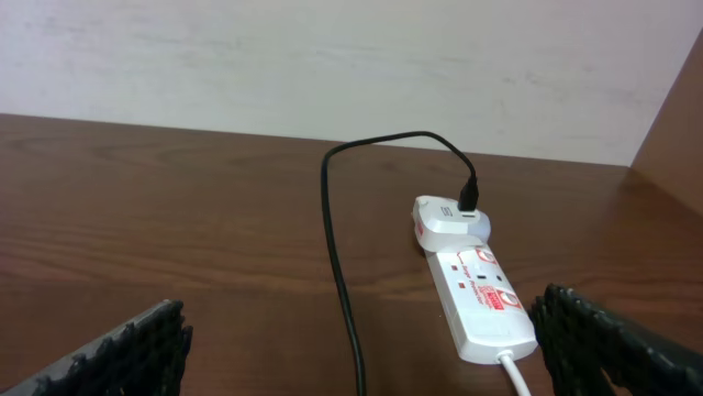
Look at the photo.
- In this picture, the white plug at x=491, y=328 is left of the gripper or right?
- That's right.
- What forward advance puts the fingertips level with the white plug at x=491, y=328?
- Roughly 5.2 in.
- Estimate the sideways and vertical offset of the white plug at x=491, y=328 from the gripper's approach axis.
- Move the gripper 4.2 in to the right and 5.2 in down.
